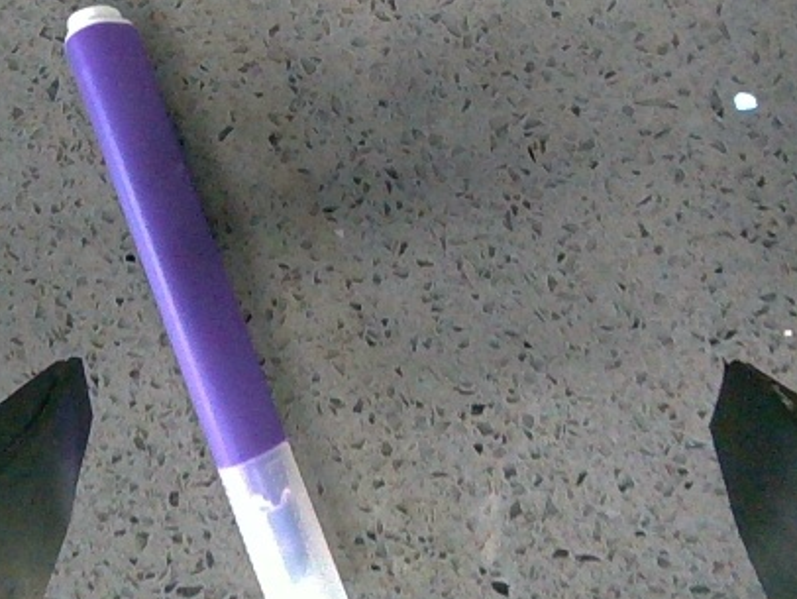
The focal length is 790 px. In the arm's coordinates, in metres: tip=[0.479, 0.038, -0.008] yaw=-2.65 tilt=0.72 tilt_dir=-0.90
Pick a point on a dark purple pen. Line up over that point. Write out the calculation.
Dark purple pen: pixel (179, 256)
Spot straight below the gripper: (404, 385)
Error right in the picture ~ -0.043 m
Error up in the picture ~ 0.023 m
Picture right, in the arm's axes = (cos(yaw), sin(yaw)) = (cos(-2.65), sin(-2.65)) = (-0.882, -0.472)
Picture up, in the arm's axes = (-sin(yaw), cos(yaw)) = (0.472, -0.882)
Move = error right * picture right + error up * picture up = -0.043 * (-0.882, -0.472) + 0.023 * (0.472, -0.882) = (0.049, 0.000) m
Target = tip + move = (0.479, 0.038) + (0.049, 0.000) = (0.528, 0.038) m
Length of the move = sqrt(0.049**2 + 0.000**2) = 0.049 m
Already lined up (within 0.02 m)? 0.049 >= 0.02, so no
